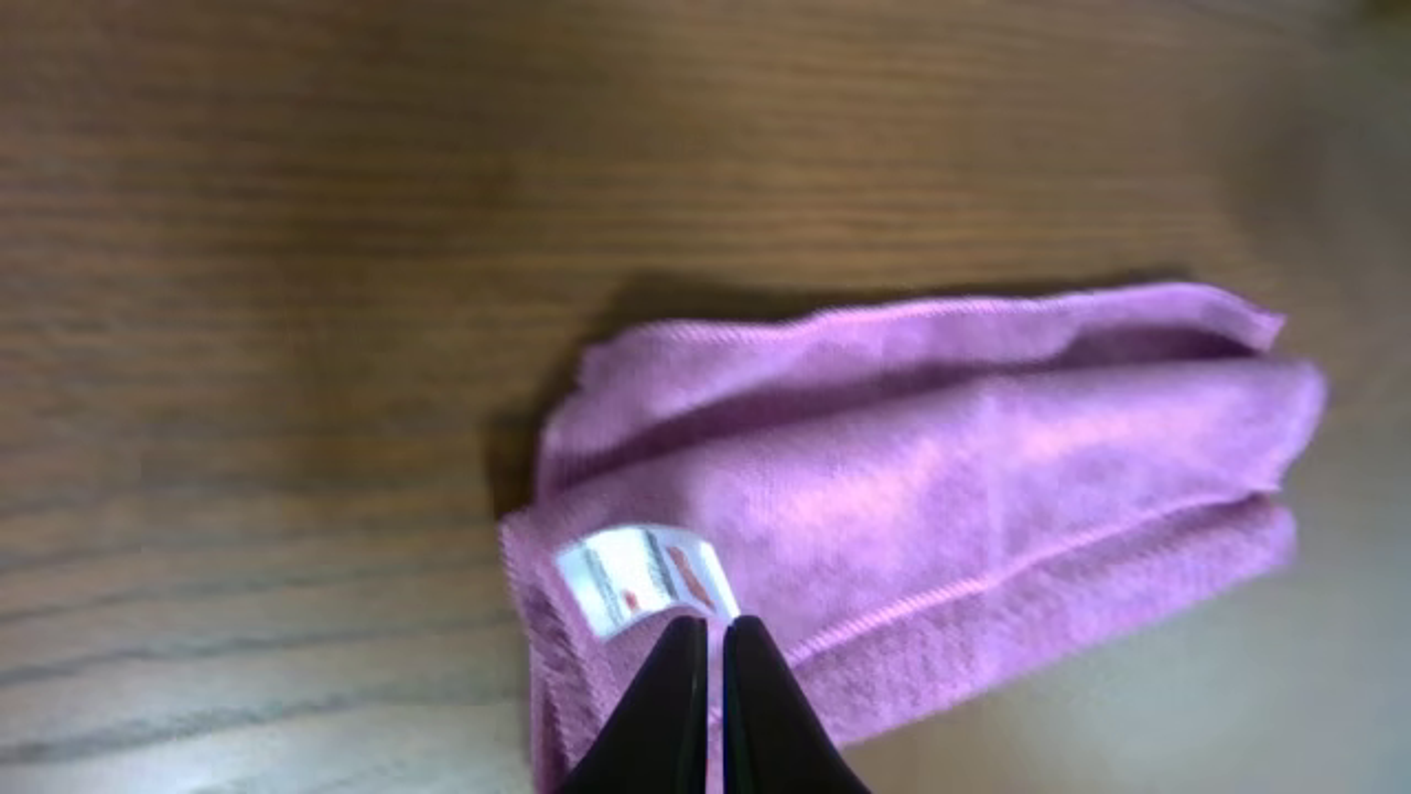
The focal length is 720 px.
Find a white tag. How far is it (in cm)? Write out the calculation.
Pixel: (640, 570)
Edges: (568, 588), (719, 567)
Apparent size = √((719 - 568)² + (588 - 567)²) = 152 px
True size ≈ 3.4 cm
Distance from the camera = focal length × true size / apparent size = 720 × 3.4 / 152 = 16.1 cm
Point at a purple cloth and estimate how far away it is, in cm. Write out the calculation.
Pixel: (973, 473)
Edges: (885, 307), (948, 703)
Apparent size = √((948 - 885)² + (703 - 307)²) = 401 px
True size ≈ 12.3 cm
Distance from the camera = focal length × true size / apparent size = 720 × 12.3 / 401 = 22.1 cm
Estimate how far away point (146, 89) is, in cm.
13.8
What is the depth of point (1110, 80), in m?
0.268
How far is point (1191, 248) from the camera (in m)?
0.295
